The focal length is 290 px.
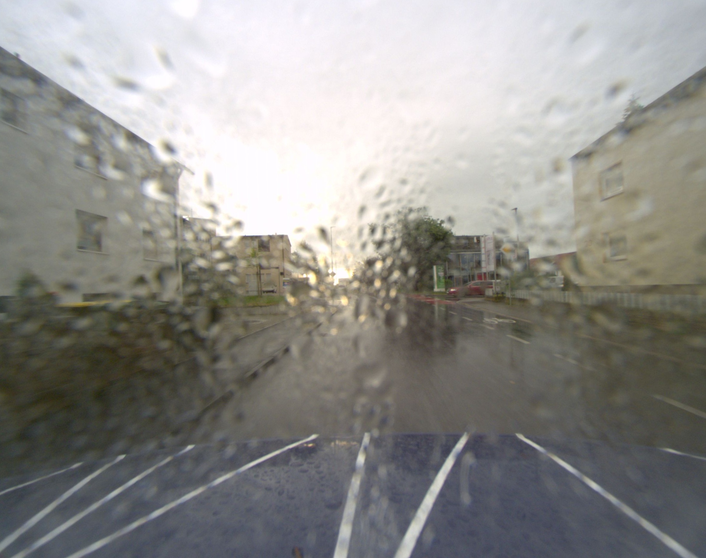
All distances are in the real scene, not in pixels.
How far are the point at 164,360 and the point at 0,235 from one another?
6799 mm

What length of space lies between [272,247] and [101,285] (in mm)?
48917

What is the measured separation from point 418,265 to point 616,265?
22.2 metres

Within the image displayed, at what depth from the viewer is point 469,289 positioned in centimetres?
2466

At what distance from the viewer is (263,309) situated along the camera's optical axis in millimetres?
14197

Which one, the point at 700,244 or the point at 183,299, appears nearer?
the point at 700,244

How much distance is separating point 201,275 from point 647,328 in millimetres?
17927

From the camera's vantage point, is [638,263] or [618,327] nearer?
[618,327]

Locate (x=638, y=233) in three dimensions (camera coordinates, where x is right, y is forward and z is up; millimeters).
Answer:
(11308, 11080, 1796)

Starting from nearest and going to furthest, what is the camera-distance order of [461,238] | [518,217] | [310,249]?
[518,217] → [310,249] → [461,238]

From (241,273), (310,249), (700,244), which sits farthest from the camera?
(241,273)

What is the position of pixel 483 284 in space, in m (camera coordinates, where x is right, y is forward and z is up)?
(11.32, 24.75, -0.47)

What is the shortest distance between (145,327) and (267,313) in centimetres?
944

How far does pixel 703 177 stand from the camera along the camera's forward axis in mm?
8718

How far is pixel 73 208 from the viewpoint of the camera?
9817mm

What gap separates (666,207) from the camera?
994cm

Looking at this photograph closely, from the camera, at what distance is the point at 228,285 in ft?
52.9

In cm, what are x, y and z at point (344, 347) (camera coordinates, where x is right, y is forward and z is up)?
(-19, 751, -176)

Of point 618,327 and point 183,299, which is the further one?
point 183,299

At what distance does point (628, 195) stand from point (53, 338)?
56.2ft

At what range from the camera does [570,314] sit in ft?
31.7

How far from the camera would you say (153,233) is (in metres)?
13.3

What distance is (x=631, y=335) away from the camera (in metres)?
6.63
